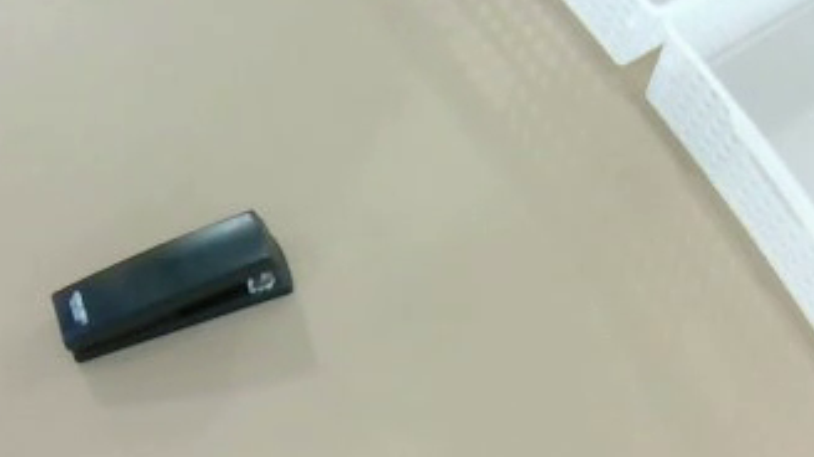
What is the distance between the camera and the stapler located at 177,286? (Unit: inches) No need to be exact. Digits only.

17

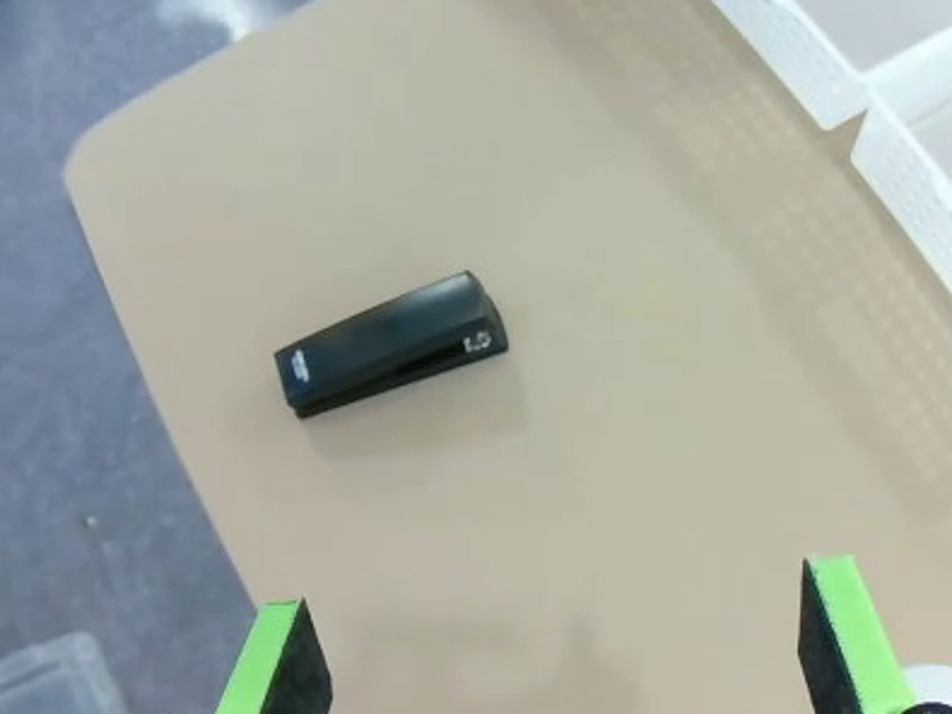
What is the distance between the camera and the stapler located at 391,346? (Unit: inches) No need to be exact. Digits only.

17

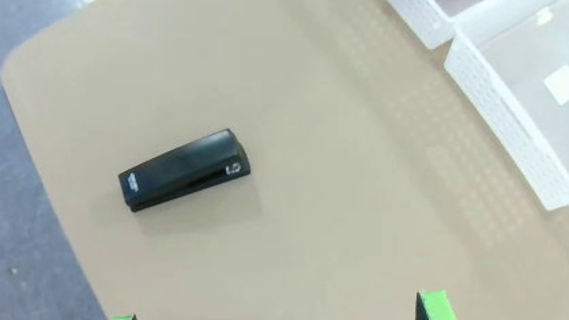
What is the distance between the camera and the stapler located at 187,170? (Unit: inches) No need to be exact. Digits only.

17

